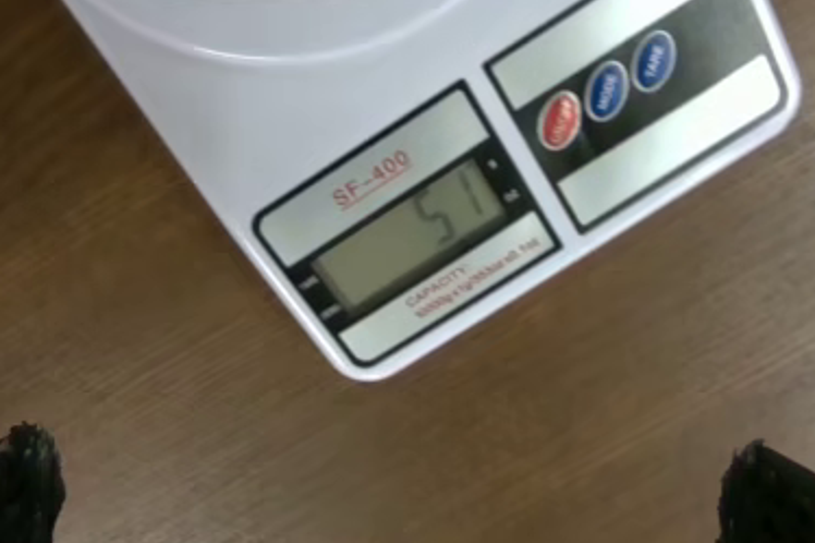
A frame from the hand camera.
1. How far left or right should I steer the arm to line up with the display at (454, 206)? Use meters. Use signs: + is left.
-0.014
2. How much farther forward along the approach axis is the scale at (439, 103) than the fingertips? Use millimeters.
110
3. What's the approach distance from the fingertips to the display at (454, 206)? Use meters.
0.106
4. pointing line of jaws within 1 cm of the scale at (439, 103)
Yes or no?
no
